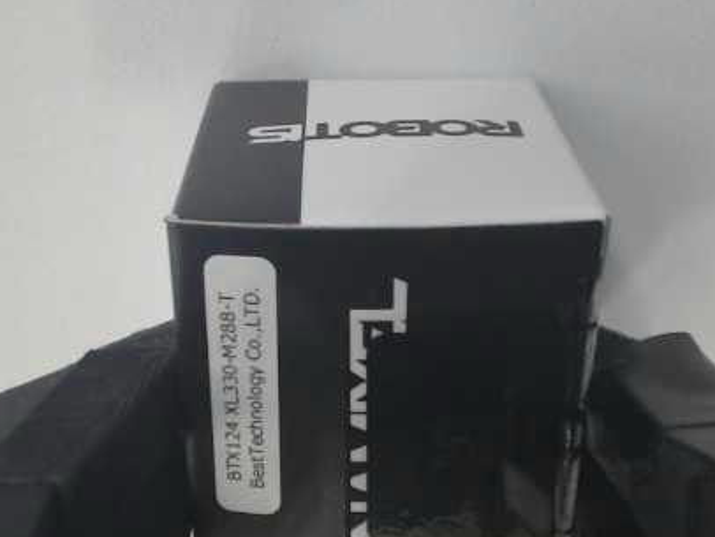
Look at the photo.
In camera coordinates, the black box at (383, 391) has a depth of 12.7 centimeters.
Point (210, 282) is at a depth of 12.1 centimeters.
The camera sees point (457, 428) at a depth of 13.0 centimeters.
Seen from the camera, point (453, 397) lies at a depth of 12.8 centimeters.
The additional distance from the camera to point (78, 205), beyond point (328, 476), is 4.2 centimeters.
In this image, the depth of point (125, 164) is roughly 17.2 centimeters.
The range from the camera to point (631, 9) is 16.1 centimeters.
